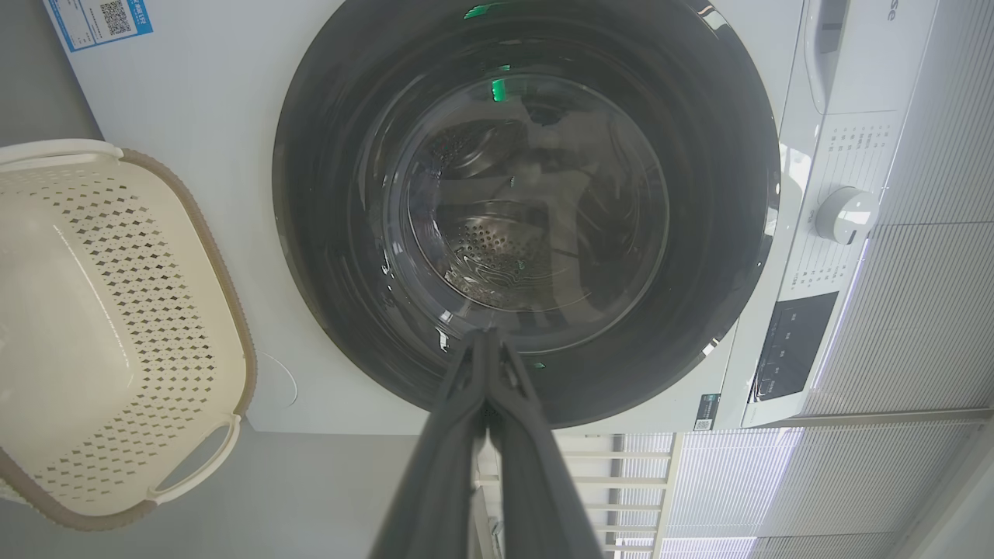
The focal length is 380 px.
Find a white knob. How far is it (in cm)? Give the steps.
Location: (847, 212)
Endpoints: (838, 241), (856, 188)
Apparent span = √((856 − 838)² + (241 − 188)²) = 56 px
Physical span ≈ 5.2 cm
Depth = focal length × physical span / apparent span = 380 × 5.2 / 56 = 35.3 cm
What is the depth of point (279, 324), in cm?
47.2
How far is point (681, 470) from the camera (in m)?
1.55
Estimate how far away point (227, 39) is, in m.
0.34
